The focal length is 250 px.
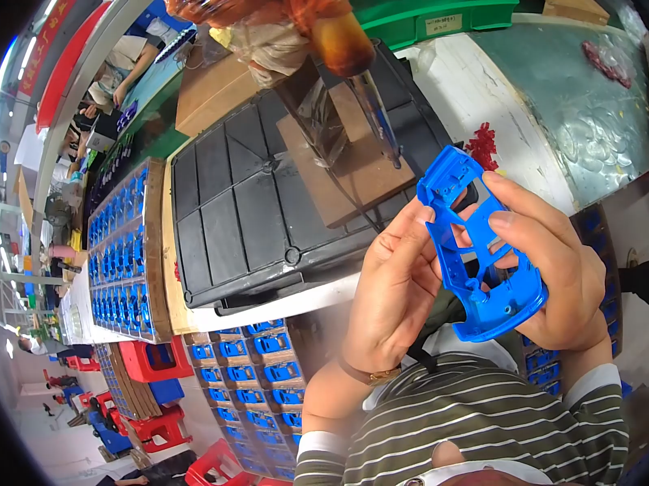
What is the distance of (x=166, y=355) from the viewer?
5.190 feet

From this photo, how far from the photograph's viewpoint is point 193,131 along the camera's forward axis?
44.9cm

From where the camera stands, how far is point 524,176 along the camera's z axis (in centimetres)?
25.7

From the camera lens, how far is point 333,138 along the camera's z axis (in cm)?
20.6

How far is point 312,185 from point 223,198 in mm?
144

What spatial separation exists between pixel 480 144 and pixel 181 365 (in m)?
1.782

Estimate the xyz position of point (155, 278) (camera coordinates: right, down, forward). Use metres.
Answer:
(-0.399, 0.085, 0.482)

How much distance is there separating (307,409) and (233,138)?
0.402m

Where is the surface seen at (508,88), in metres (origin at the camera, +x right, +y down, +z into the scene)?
(0.295, -0.253, 0.263)

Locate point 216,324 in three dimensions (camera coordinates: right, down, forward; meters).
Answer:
(-0.213, 0.158, 0.436)

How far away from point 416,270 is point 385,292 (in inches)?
1.20

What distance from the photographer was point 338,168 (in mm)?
242

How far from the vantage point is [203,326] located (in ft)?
1.471

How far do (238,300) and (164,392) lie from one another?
1911 mm

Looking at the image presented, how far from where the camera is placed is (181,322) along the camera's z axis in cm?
47.3

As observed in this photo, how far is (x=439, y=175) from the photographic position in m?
0.174

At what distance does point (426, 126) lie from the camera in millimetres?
233
